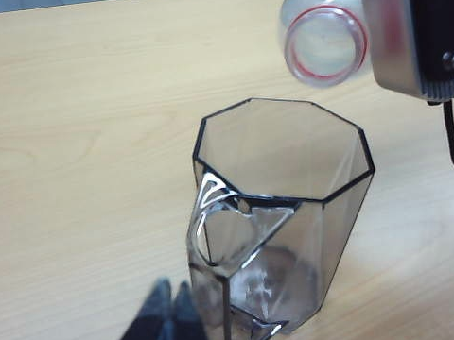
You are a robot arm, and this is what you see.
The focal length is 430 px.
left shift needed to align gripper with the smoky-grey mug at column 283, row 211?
no
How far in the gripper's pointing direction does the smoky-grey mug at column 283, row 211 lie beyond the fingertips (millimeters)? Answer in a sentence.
Looking down the gripper's axis, the fingertips are behind the smoky-grey mug at column 283, row 211 by 60 millimetres.
